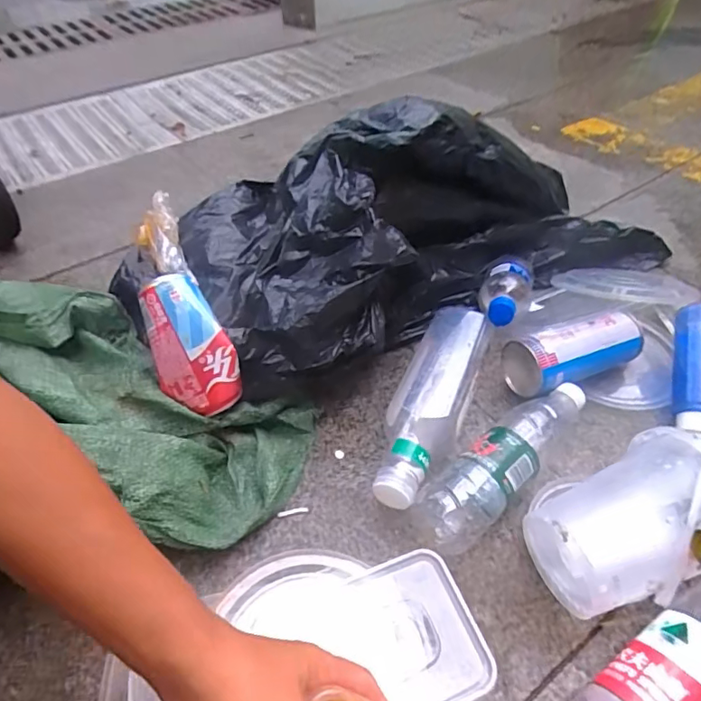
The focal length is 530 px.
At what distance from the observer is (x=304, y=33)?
1516 mm

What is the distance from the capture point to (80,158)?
1.155 m

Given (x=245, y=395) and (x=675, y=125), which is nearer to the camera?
(x=245, y=395)

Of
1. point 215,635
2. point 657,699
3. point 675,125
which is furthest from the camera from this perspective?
point 675,125

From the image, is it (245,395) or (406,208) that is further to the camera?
(406,208)

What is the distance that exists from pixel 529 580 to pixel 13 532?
1.340 ft

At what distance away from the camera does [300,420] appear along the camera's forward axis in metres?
0.581

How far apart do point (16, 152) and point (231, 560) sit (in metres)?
1.086

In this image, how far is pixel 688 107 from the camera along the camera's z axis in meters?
1.144

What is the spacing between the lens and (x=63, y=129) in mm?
1213

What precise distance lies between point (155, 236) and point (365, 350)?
0.273 metres

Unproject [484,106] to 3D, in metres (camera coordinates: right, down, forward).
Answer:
(0.332, -0.605, 1.302)

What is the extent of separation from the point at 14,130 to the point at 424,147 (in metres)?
1.089

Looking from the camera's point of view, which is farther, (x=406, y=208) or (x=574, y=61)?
(x=574, y=61)

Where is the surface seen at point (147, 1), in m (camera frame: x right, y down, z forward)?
(-0.647, -1.114, 1.679)

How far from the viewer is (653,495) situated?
41.4 centimetres

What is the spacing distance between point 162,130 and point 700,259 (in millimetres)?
1121

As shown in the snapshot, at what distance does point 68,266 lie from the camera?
2.751ft

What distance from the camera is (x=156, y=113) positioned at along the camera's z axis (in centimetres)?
129.9

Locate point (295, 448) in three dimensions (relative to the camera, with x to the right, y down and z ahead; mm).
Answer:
(-58, 105, 562)

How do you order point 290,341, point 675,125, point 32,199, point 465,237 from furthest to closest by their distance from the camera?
point 675,125 > point 32,199 > point 465,237 > point 290,341

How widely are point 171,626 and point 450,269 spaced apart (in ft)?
1.814

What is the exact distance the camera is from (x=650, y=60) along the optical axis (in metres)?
1.329
